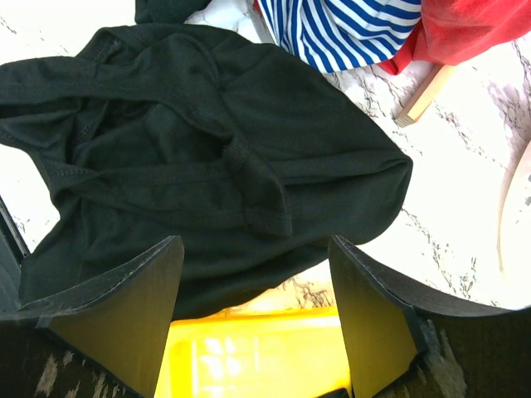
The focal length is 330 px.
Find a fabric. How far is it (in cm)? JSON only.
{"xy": [196, 133], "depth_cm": 23.0}
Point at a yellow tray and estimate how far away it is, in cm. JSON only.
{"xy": [286, 352], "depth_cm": 29.2}
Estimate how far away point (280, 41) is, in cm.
27.5
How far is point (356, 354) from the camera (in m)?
0.104
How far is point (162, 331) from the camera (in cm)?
11.9
